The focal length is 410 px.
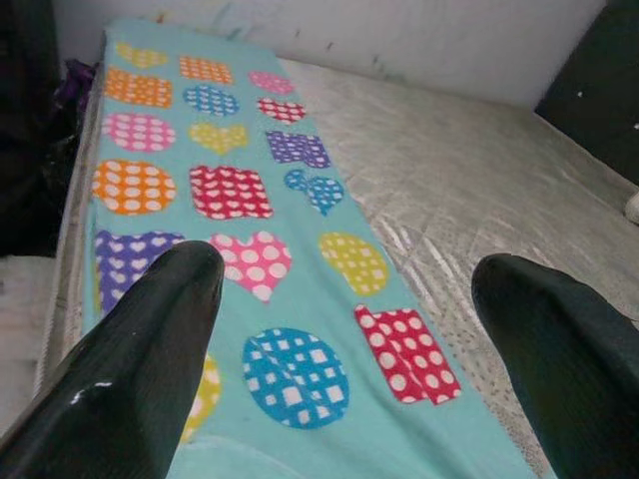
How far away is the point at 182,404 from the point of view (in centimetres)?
7.9

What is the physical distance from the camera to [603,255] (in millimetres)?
978

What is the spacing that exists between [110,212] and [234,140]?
1.093 ft

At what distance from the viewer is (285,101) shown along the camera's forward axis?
42.13 inches

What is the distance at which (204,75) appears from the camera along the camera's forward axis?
3.347ft

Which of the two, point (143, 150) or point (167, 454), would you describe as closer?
point (167, 454)

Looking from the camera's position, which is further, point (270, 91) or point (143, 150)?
point (270, 91)

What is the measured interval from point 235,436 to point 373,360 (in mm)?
199

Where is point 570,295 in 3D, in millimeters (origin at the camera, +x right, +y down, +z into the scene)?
(46, 11, 75)

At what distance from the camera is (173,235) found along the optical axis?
0.58 meters

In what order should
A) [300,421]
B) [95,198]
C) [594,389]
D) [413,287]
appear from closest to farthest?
[594,389], [300,421], [95,198], [413,287]

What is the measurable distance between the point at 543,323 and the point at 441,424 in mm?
475

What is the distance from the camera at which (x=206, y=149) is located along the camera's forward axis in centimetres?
78.0

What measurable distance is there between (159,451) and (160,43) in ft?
3.99

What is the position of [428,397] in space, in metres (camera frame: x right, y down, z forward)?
(0.135, 0.201, 0.512)

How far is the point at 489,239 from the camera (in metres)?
0.87

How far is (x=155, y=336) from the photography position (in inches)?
2.58

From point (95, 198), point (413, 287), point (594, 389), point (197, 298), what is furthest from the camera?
point (413, 287)

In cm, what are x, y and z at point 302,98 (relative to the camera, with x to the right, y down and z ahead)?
(-5.8, -39.6, 113.1)

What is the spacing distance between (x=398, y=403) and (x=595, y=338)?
1.506 ft

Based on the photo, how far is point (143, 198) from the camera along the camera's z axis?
62.1 cm

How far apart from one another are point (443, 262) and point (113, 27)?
3.323 feet

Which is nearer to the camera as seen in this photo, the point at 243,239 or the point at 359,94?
the point at 243,239
